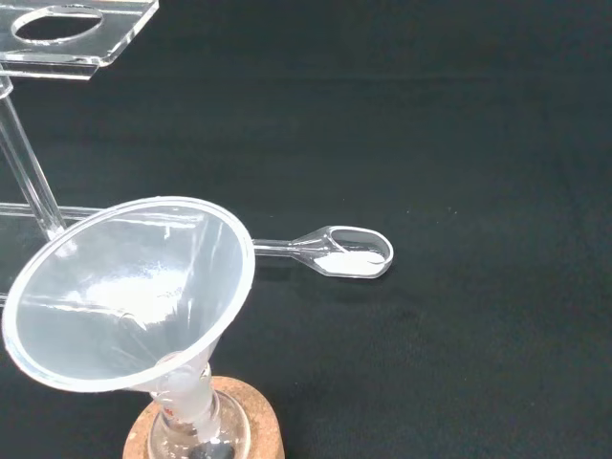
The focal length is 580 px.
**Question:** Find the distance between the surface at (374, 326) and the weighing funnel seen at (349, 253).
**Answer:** I'd say 6.0 cm.

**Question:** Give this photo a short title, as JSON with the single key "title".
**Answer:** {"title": "Lab Funnel and Glassware on Black Cloth"}

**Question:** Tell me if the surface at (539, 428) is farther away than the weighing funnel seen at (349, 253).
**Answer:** No.

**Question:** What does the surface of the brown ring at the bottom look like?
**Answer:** Speckled, like cork

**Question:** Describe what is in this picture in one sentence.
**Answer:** A translucent funnel sits in the neck of a glass vessel, with a clear scoop-shaped piece holding white material and part of a clear stand nearby on a black surface.

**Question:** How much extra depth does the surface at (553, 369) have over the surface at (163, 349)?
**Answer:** About 9.0 cm.

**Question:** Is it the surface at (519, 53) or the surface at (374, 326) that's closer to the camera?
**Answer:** It looks like the surface at (374, 326) is nearer.

